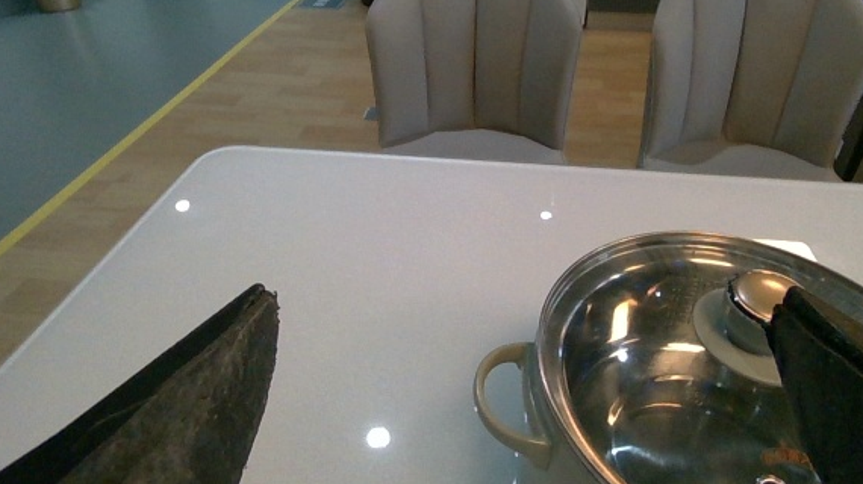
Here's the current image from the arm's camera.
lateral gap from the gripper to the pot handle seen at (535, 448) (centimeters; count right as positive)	2.9
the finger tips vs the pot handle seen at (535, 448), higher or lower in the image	higher
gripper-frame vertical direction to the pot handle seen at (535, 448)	down
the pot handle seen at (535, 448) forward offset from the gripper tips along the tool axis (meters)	0.131
